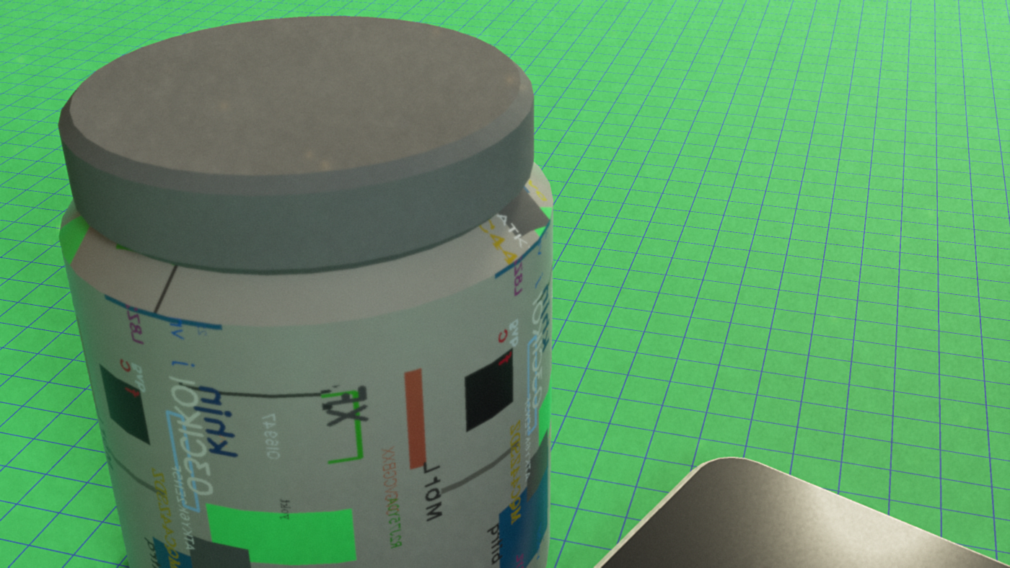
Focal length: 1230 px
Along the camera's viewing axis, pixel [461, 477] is 18.9 centimeters out.
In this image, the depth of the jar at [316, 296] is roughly 16.7 centimeters.
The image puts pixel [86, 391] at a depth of 29.0 centimeters.
